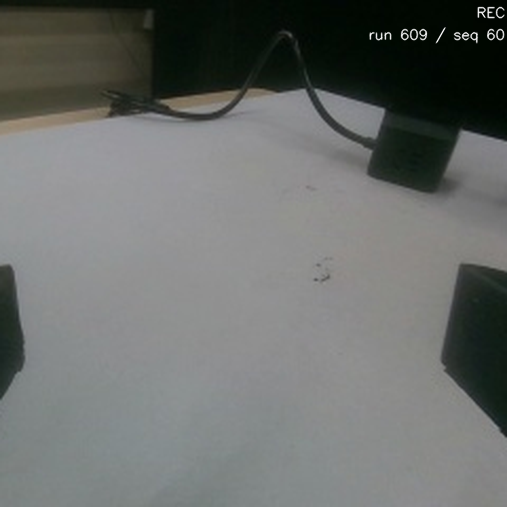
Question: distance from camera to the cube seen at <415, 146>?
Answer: Along the camera's viewing axis, the cube seen at <415, 146> is 370 mm out.

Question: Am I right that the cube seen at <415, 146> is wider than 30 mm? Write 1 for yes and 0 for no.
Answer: 1

